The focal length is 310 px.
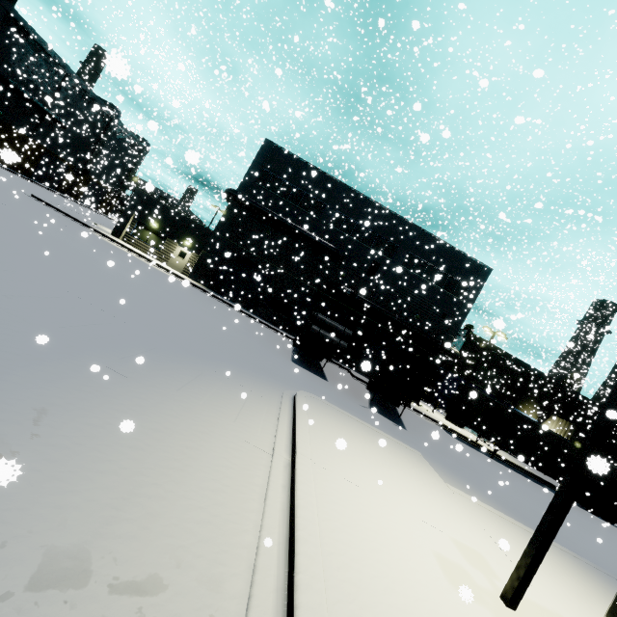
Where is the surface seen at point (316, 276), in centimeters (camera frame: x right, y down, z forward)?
(78, -307, 2934)

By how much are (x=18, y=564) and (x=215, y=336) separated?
10995mm

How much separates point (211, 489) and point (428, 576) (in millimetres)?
3479

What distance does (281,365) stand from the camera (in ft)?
48.7

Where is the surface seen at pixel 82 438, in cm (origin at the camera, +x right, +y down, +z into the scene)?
(-291, 167, 397)

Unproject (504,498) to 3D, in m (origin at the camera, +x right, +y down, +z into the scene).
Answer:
(8.35, 8.10, 13.12)

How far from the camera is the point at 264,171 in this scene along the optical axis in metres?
29.2

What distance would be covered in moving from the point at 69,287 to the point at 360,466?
31.8 feet

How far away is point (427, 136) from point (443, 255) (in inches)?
1048

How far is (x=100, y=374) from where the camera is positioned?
5.64 meters

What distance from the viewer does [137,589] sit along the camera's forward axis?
2678 millimetres

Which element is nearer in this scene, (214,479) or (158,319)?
(214,479)

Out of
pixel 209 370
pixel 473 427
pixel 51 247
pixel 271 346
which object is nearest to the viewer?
pixel 209 370

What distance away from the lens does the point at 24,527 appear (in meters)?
2.67

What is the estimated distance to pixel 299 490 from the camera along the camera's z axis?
4.88m

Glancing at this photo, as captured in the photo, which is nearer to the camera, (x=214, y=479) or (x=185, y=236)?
(x=214, y=479)

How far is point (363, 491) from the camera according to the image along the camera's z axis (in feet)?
20.2

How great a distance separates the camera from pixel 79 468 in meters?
3.52

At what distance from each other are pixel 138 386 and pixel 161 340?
342 centimetres

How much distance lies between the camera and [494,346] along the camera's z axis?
39.6 metres

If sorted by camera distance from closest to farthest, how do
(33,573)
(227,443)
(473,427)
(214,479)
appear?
(33,573), (214,479), (227,443), (473,427)

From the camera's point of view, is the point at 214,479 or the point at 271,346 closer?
the point at 214,479

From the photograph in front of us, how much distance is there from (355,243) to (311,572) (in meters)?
27.9
